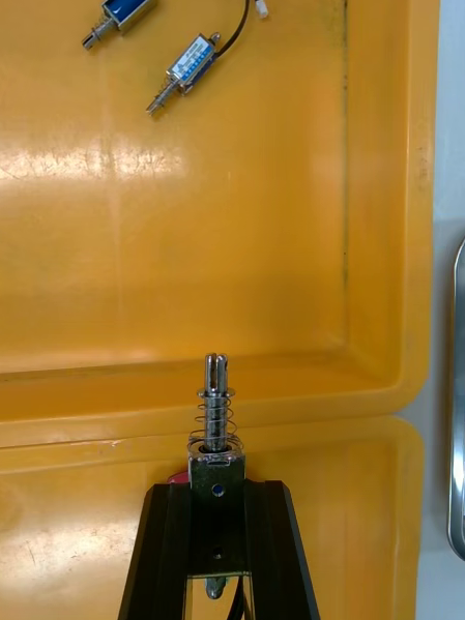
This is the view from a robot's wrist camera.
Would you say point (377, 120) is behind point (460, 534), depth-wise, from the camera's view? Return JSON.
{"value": false}

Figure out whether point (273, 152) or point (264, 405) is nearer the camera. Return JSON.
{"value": "point (264, 405)"}

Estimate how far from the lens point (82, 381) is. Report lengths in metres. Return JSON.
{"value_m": 0.253}

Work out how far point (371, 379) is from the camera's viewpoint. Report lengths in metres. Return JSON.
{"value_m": 0.239}

